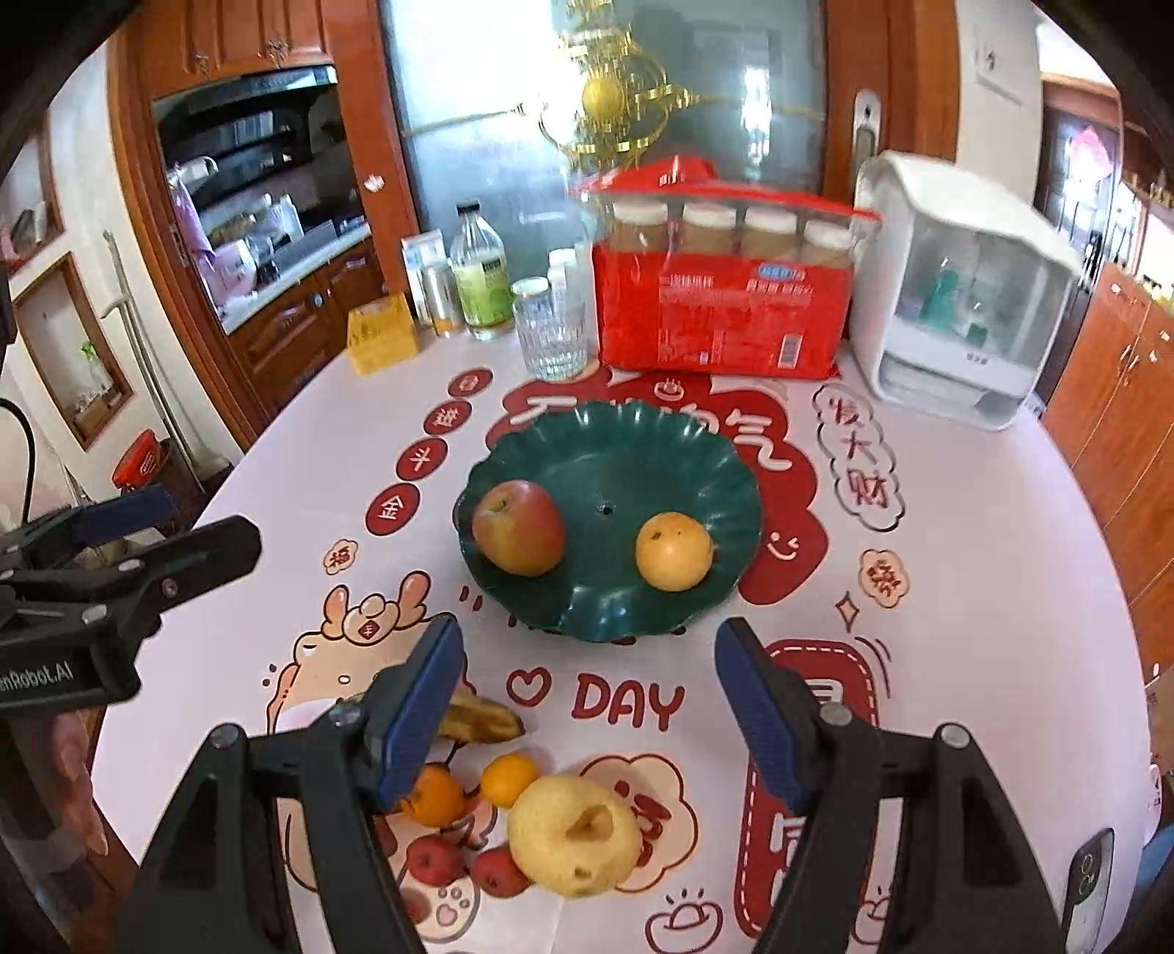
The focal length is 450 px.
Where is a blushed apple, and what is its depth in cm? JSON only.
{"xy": [519, 531], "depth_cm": 29.4}
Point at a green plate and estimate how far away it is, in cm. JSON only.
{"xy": [613, 468], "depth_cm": 39.6}
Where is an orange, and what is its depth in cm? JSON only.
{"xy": [507, 776], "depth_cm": 21.7}
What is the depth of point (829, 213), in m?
0.346
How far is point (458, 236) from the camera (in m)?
0.498
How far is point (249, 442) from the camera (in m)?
1.075
